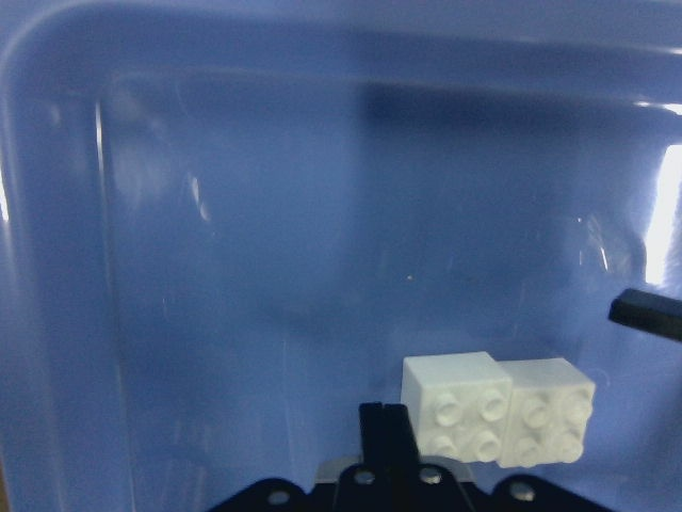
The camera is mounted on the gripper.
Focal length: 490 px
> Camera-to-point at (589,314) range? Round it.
19cm
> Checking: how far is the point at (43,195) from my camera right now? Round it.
12cm
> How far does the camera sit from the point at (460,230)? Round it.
17cm
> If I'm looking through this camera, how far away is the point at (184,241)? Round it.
15cm
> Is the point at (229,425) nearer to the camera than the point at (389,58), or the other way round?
the point at (389,58)
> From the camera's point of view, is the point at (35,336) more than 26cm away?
no
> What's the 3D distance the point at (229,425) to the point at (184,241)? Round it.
7cm
